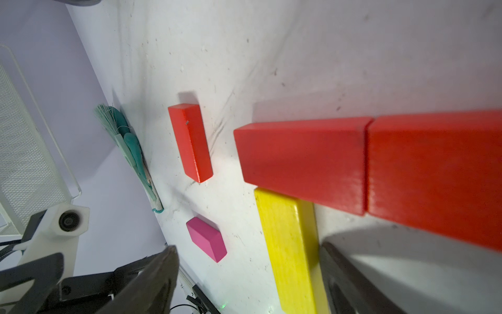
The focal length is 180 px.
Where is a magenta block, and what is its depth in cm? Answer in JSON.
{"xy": [206, 237], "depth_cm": 19.2}
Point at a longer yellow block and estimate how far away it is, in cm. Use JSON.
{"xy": [286, 214], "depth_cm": 8.7}
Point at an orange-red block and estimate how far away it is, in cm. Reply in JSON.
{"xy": [185, 115], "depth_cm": 13.0}
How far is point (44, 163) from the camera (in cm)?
31.5
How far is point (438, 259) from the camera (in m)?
0.062
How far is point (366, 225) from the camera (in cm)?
7.6
